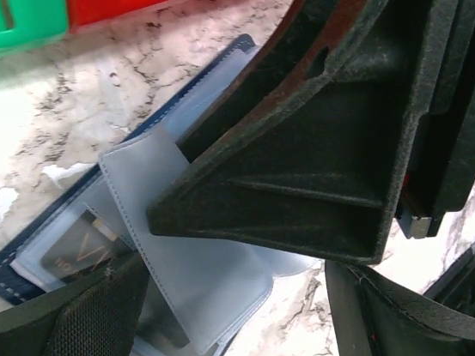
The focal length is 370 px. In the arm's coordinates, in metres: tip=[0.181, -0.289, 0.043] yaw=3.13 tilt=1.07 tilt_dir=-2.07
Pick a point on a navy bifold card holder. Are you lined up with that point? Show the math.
Navy bifold card holder: at (90, 229)
Going straight down, the gripper lands at: (190, 250)
Gap right in the picture ≈ -0.045 m
Gap up in the picture ≈ 0.011 m
Picture right, in the arm's axes = (cos(yaw), sin(yaw)) = (cos(3.13), sin(3.13)) = (-1.000, 0.012)
Picture up, in the arm's axes = (-sin(yaw), cos(yaw)) = (-0.012, -1.000)
Move = gap right × picture right + gap up × picture up = -0.045 × (-1.000, 0.012) + 0.011 × (-0.012, -1.000) = (0.045, -0.012) m
Target = tip + move = (0.181, -0.289) + (0.045, -0.012) = (0.226, -0.301) m
Distance to move = √(0.045² + (-0.012)²) = 0.047 m
Lined up (within 0.02 m)? 0.047 ≥ 0.02, so no
